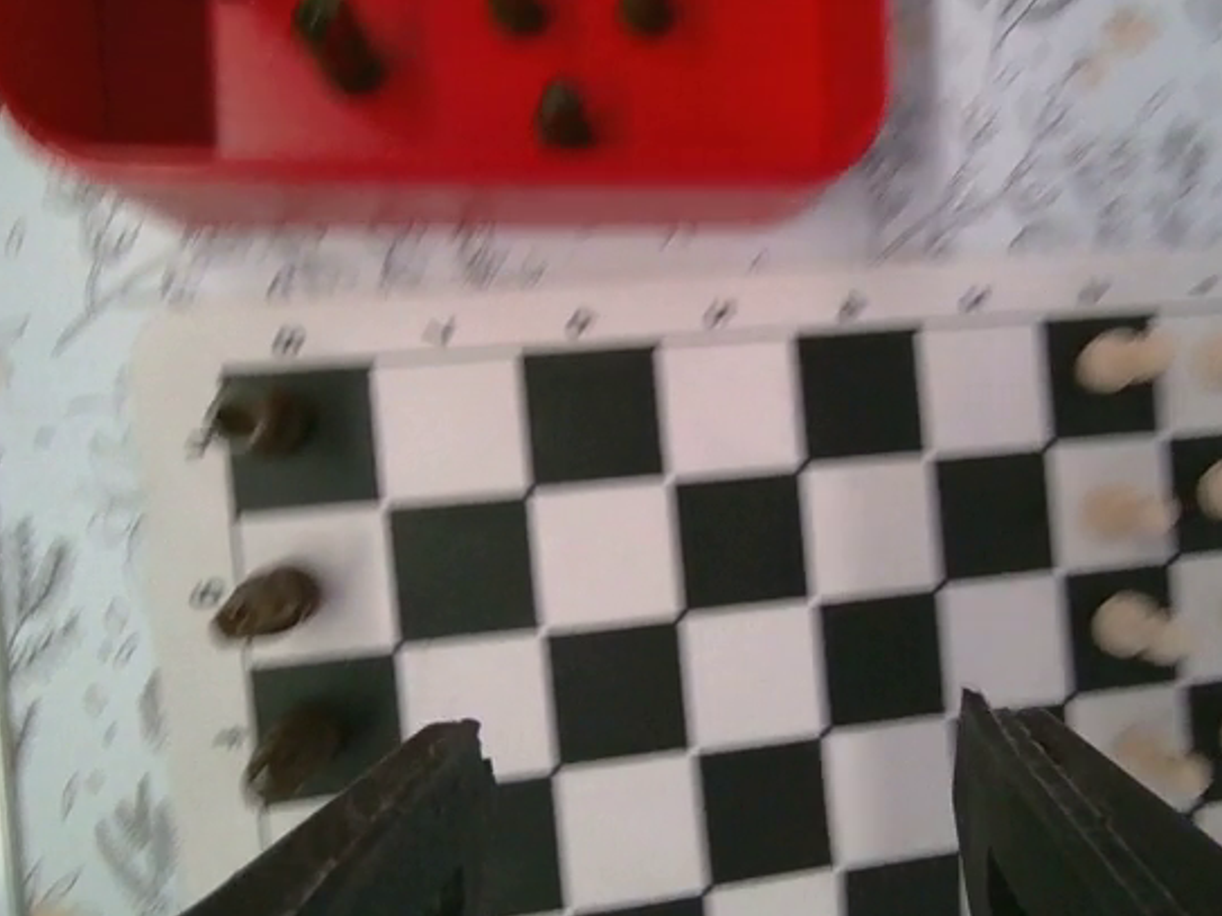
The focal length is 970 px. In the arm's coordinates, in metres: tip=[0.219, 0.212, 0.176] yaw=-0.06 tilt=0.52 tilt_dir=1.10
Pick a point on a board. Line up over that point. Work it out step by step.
Board: at (671, 514)
Going straight down, the gripper lands at: (614, 576)
Gap right in the image ≈ 0.015 m
Gap up in the image ≈ 0.016 m
Image right, in the arm's axes = (cos(yaw), sin(yaw)) = (cos(-0.06), sin(-0.06)) = (0.998, -0.060)
Image up, in the arm's axes = (-sin(yaw), cos(yaw)) = (0.060, 0.998)
Move = gap right × image right + gap up × image up = 0.015 × (0.998, -0.060) + 0.016 × (0.060, 0.998) = (0.016, 0.015) m
Target = tip + move = (0.219, 0.212) + (0.016, 0.015) = (0.235, 0.227) m
Distance to move = √(0.016² + 0.015²) = 0.022 m
Lined up before moving (within 0.02 m)? 0.022 ≥ 0.02, so no
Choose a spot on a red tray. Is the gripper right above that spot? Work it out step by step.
Red tray: at (163, 82)
Going straight down, the gripper lands at: (614, 576)
Gap right in the image ≈ -0.113 m
Gap up in the image ≈ 0.125 m
Image right, in the arm's axes = (cos(yaw), sin(yaw)) = (cos(-0.06), sin(-0.06)) = (0.998, -0.060)
Image up, in the arm's axes = (-sin(yaw), cos(yaw)) = (0.060, 0.998)
Move = gap right × image right + gap up × image up = -0.113 × (0.998, -0.060) + 0.125 × (0.060, 0.998) = (-0.105, 0.132) m
Target = tip + move = (0.219, 0.212) + (-0.105, 0.132) = (0.114, 0.344) m
Distance to move = √((-0.105)² + 0.132²) = 0.169 m
Lined up (within 0.02 m)? 0.169 ≥ 0.02, so no
